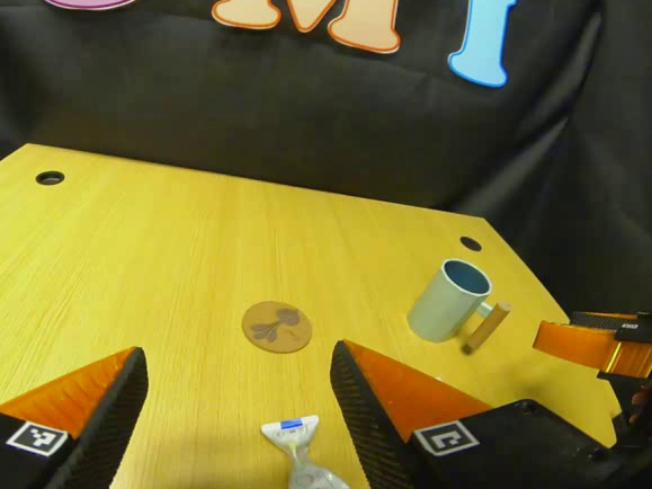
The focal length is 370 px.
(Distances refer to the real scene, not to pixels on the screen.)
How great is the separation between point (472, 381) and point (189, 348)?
340 mm

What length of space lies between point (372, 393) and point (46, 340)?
0.303m

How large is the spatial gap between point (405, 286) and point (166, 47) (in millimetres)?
567

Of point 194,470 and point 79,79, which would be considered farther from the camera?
point 79,79

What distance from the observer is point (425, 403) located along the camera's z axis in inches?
4.21

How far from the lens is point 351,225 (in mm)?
637

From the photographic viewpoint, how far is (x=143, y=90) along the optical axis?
0.490 m

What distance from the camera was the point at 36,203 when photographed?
0.387 metres

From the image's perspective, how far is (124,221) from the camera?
1.433 ft

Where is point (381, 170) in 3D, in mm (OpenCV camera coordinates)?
(116, -165, 712)

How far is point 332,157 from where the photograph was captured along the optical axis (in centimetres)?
66.8

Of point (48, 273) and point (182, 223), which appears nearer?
point (48, 273)

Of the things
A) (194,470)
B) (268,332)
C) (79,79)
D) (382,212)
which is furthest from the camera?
(382,212)

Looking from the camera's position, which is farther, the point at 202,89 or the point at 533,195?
the point at 533,195

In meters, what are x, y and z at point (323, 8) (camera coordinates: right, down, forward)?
(0.020, -0.431, 0.473)

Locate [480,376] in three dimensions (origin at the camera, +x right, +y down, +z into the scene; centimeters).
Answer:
(20.9, 19.7, 41.4)

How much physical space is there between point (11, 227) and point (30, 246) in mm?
55

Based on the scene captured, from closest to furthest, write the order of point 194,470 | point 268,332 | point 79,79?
1. point 194,470
2. point 268,332
3. point 79,79

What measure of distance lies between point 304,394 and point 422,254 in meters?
0.389

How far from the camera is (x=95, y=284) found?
33.2 cm

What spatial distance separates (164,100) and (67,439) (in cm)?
59.7

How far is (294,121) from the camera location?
60.0cm

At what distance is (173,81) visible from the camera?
494 millimetres
